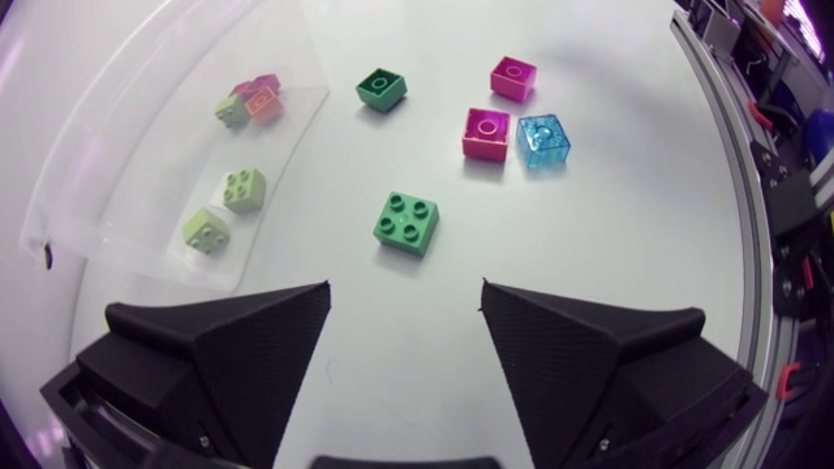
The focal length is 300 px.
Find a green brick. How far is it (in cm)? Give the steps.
Pixel: (409, 216)
Edge pixels: (380, 214), (432, 231)
Apparent size = √((432 − 380)² + (231 − 214)²) = 55 px
Physical size ≈ 3.4 cm
Distance = focal length × physical size / apparent size = 300 × 3.4 / 55 = 18.5 cm
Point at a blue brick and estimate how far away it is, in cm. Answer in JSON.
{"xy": [540, 134], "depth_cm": 19.0}
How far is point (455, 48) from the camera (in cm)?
27.5
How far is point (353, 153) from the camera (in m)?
0.239
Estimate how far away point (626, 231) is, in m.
0.164
